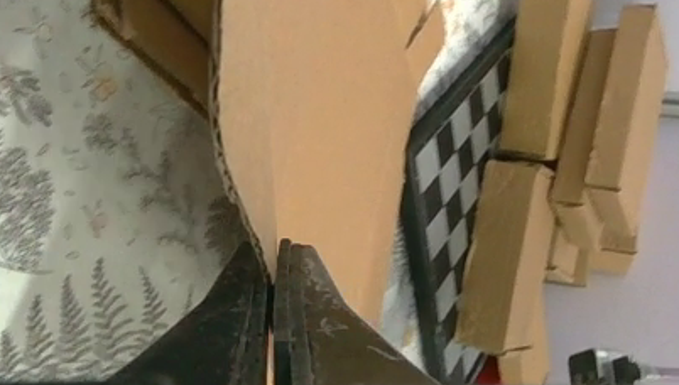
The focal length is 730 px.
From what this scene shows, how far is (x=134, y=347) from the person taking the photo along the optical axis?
0.38 meters

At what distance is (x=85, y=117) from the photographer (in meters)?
0.33

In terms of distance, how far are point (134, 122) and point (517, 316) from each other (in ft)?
1.58

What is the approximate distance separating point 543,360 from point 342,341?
87.4cm

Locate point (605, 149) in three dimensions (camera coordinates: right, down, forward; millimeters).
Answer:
(255, -42, 717)

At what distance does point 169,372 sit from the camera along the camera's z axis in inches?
3.11

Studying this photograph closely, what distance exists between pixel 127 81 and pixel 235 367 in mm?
292

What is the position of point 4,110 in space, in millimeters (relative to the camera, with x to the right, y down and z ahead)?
(-141, -34, 293)

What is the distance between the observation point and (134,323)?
378mm

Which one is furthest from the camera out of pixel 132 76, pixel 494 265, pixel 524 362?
pixel 524 362

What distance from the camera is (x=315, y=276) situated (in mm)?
117

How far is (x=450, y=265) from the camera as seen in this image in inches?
26.93

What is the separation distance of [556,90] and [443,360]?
284mm

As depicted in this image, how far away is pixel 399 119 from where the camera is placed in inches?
22.27

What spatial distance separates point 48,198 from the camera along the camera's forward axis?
319 millimetres

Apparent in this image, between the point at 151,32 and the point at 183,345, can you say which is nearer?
the point at 183,345

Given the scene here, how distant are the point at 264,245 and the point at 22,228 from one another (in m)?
0.22

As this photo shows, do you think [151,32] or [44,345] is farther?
[44,345]

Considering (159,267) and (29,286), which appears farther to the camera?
(159,267)

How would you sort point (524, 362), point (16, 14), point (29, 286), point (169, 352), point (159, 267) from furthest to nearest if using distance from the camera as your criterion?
point (524, 362) → point (159, 267) → point (29, 286) → point (16, 14) → point (169, 352)

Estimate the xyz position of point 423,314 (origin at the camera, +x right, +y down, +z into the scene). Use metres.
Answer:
(0.075, 0.112, 0.676)

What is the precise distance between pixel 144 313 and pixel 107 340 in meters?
0.03

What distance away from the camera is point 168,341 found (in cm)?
8.9
